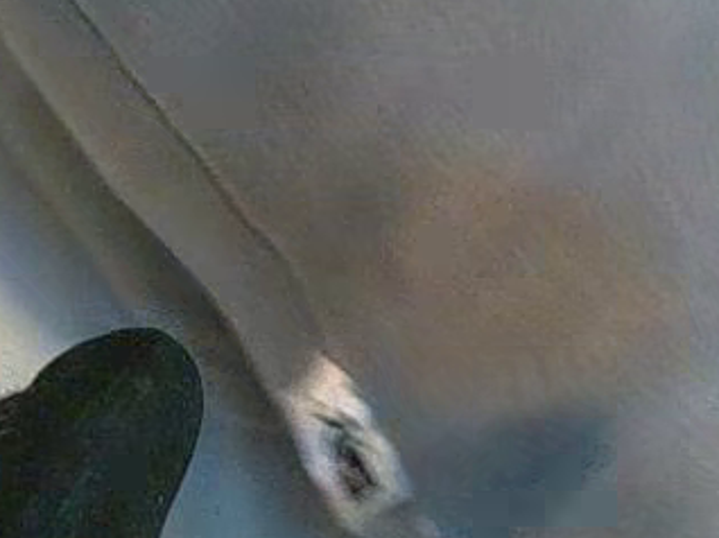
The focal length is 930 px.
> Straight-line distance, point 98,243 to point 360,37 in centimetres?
10.9 centimeters
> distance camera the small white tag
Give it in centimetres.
13.1 centimeters
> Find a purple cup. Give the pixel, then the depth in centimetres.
I can't find the purple cup in this picture.
